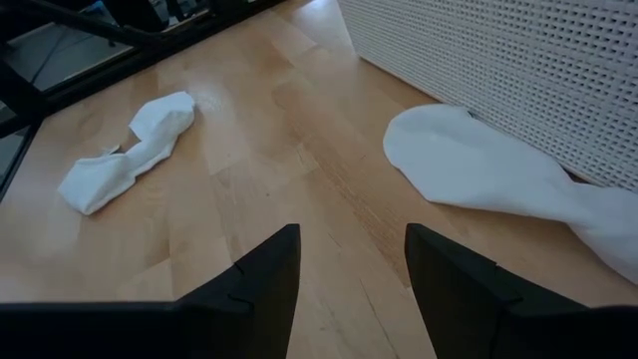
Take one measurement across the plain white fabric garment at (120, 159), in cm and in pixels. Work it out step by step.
True size ≈ 16.2 cm
Endpoints: (68, 204), (192, 100)
Apparent size = √((192 - 68)² + (204 - 100)²) = 162 px
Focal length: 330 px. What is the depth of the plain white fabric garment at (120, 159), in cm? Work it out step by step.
Depth = focal length × true size / apparent size = 330 × 16.2 / 162 = 33.0 cm
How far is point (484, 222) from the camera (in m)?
0.181
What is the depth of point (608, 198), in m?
0.147
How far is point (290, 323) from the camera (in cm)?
9.2
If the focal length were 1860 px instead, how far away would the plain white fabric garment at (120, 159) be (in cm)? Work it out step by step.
Depth = focal length × true size / apparent size = 1860 × 16.2 / 162 = 186.0 cm
